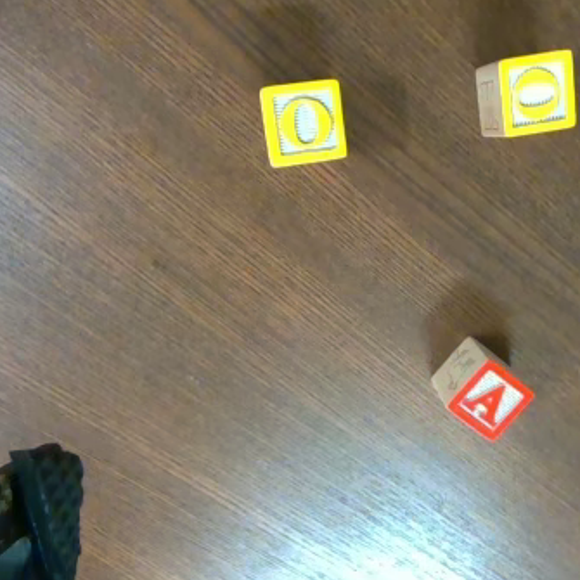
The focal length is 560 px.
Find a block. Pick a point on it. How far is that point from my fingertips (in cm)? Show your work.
Where the fingertips would meet: at (351, 473), depth ≈ 9.5 cm
Block: at (523, 83), depth ≈ 22.0 cm
Ahead = object depth − fingertip depth = 22.0 − 9.5 = 12.5 cm
Right of the fingertips ≈ 6.6 cm
Down from the fingertips ≈ -10.9 cm
Distance = √(ahead² + right² + down²) = √(12.5² + 6.6² + (-10.9)²) = 17.8 cm
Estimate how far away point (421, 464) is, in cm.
29.1
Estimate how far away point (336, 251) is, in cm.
26.0
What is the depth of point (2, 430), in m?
0.265
